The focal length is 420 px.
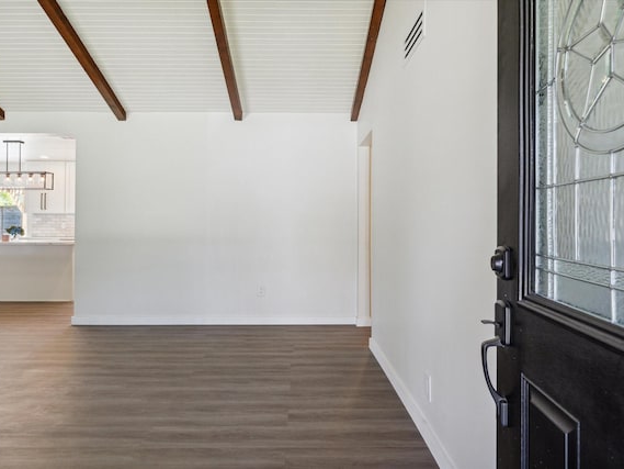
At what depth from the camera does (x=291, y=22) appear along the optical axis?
384 cm

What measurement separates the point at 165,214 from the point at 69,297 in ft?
8.56

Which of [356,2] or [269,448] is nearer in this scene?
[269,448]

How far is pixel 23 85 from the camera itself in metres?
4.60

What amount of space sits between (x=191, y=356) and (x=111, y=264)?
1965 mm

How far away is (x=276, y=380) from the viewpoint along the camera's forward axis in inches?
127

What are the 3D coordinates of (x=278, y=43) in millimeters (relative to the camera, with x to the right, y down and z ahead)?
(-329, -1840, 4052)

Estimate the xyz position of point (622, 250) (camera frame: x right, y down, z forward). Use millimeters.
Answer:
(495, 26, 676)

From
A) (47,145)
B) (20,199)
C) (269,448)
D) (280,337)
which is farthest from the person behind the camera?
(20,199)

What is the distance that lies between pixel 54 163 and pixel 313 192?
6.66 metres

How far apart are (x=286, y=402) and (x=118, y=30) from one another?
361 cm

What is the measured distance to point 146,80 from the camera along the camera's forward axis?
455 centimetres

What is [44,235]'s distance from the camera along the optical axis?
8993 mm

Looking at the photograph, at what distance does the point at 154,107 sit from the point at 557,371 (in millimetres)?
5115

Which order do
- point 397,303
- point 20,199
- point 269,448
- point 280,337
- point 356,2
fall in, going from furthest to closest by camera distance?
point 20,199
point 280,337
point 356,2
point 397,303
point 269,448

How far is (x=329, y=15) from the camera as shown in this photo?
3.79 meters

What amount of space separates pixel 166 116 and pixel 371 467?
175 inches

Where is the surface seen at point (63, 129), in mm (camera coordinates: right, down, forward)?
(-3010, -1273, 5054)

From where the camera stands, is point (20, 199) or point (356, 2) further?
point (20, 199)

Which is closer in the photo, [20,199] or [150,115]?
[150,115]

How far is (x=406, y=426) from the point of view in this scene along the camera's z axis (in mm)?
2505

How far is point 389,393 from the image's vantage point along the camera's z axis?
299 centimetres

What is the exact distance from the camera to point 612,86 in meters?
0.67
